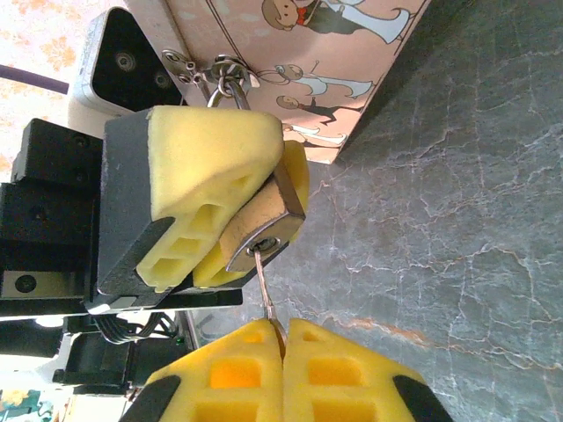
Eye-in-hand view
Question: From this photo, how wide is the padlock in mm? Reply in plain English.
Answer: The width across the padlock works out to 17 millimeters.

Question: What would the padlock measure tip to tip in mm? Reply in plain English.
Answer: Judging from the image, the padlock is about 32 millimeters long.

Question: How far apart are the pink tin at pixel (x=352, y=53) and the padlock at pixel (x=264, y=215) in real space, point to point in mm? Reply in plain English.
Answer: The pink tin and the padlock sit about 62 millimeters from each other.

